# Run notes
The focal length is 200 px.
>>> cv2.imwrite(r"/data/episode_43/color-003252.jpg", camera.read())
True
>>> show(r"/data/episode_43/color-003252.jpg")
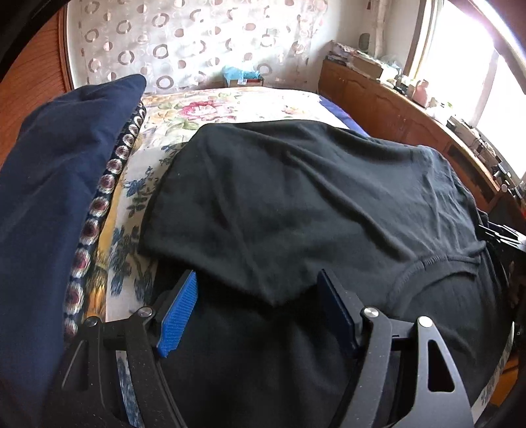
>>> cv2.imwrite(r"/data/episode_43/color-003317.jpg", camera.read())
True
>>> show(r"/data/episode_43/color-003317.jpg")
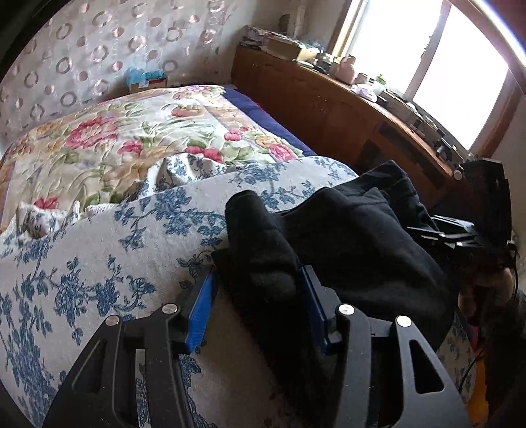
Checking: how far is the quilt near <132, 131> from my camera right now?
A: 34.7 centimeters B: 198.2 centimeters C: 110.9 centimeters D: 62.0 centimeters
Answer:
D: 62.0 centimeters
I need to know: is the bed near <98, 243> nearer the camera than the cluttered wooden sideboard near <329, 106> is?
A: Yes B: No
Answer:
A: Yes
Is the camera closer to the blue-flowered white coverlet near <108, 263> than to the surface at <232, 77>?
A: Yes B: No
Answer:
A: Yes
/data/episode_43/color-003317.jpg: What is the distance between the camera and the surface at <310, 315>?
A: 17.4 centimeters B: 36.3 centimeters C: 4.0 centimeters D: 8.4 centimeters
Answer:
D: 8.4 centimeters
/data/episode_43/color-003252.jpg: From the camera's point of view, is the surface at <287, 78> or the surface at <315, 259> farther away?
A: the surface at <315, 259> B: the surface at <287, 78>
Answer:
B: the surface at <287, 78>
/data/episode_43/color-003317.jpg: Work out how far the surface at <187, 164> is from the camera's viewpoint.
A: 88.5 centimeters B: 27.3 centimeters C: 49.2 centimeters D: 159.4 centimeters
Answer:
C: 49.2 centimeters
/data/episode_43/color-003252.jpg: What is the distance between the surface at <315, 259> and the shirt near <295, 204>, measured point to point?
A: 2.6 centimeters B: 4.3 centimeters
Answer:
B: 4.3 centimeters
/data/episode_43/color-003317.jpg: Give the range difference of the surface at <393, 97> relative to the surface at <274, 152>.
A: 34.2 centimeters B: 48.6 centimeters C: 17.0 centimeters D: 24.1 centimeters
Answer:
D: 24.1 centimeters
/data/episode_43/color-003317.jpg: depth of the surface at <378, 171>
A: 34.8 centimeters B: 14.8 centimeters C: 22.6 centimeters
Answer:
C: 22.6 centimeters
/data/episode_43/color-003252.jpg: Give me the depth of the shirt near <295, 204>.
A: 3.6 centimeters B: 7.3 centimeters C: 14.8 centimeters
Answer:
C: 14.8 centimeters
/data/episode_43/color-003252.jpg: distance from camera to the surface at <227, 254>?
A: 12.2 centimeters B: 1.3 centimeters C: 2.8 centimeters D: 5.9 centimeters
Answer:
A: 12.2 centimeters
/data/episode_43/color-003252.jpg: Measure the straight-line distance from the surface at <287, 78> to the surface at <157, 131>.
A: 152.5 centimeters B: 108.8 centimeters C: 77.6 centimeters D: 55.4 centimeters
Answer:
A: 152.5 centimeters
